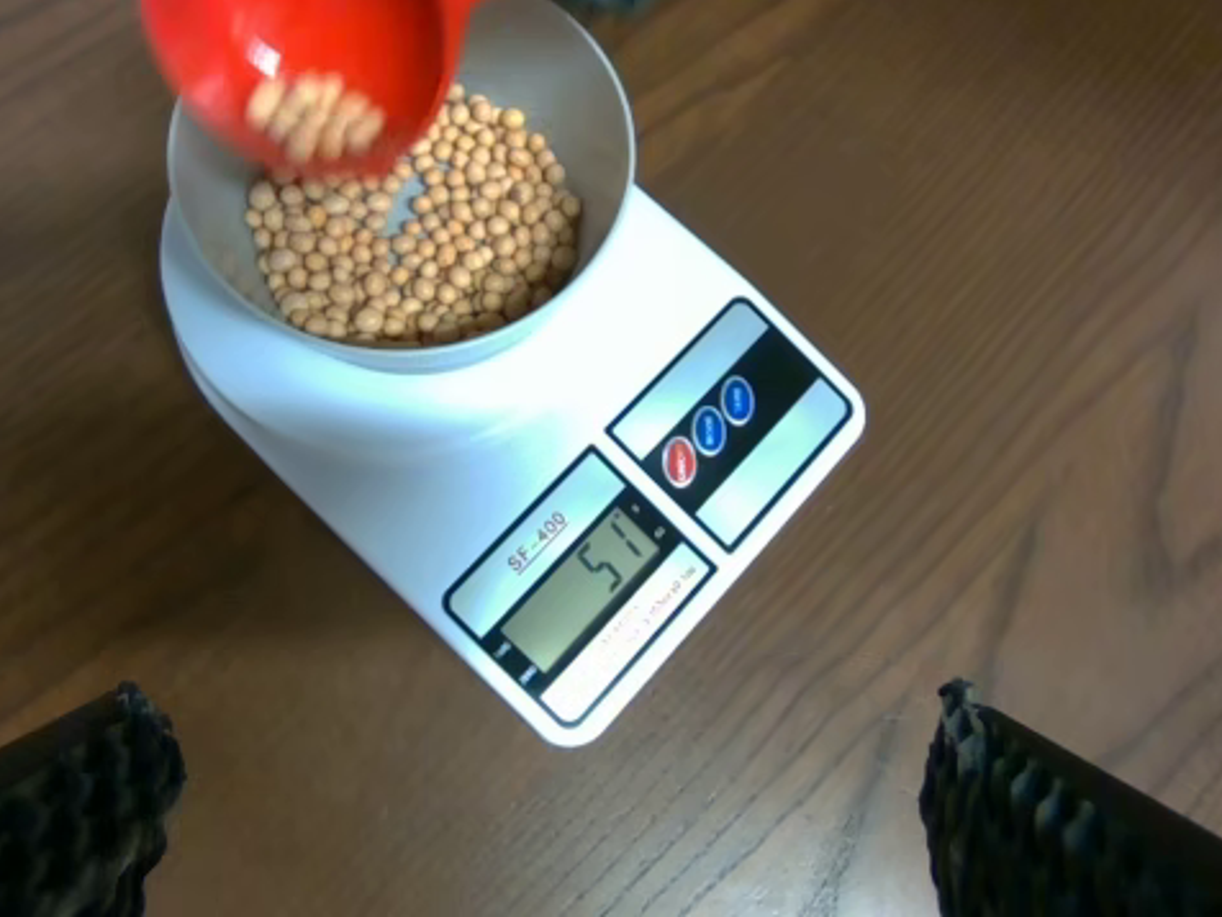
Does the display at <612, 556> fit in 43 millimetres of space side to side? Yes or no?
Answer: yes
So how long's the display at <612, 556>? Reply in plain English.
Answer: 51 millimetres.
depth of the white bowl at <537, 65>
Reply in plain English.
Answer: 243 millimetres from the camera.
